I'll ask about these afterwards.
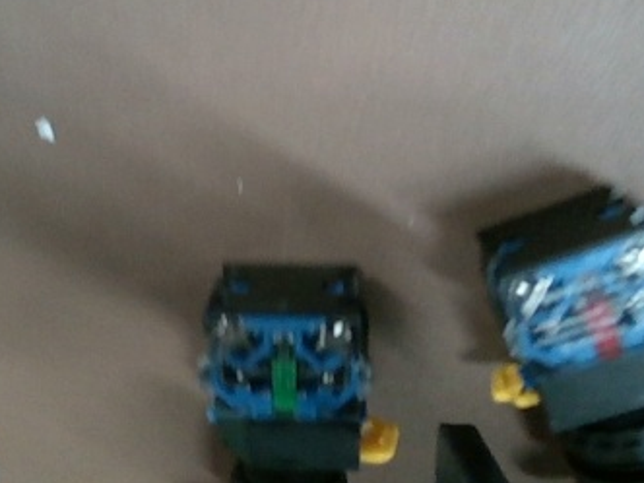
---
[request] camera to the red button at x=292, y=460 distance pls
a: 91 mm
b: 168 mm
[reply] b
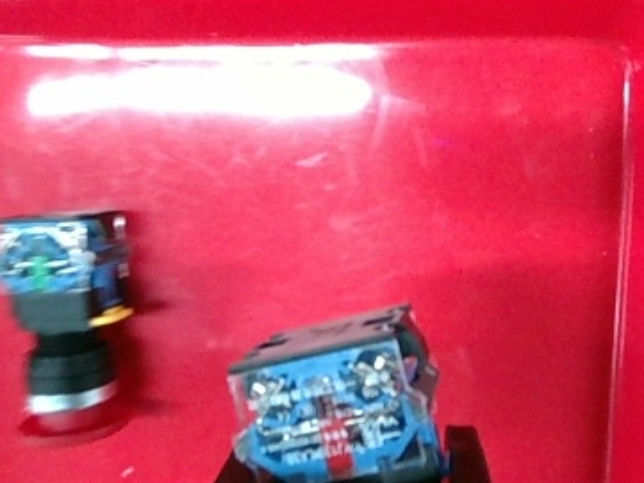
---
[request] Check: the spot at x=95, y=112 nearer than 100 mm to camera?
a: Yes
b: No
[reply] b
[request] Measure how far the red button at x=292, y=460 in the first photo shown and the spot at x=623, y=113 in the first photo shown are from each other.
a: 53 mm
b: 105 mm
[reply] b
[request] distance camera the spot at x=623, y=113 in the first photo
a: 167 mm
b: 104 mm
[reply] a
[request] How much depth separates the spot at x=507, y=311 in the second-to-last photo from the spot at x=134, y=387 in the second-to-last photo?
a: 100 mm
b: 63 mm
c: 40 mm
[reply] c
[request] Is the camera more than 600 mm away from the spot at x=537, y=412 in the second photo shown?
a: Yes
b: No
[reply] b
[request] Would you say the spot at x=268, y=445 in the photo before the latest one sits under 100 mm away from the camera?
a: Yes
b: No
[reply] b
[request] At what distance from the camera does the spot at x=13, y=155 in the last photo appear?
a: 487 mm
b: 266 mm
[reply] b
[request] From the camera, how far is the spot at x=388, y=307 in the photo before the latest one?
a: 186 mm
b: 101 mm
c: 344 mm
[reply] a
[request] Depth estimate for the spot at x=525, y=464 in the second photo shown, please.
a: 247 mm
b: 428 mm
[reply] a
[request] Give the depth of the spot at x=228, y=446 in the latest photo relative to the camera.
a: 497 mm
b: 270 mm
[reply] b
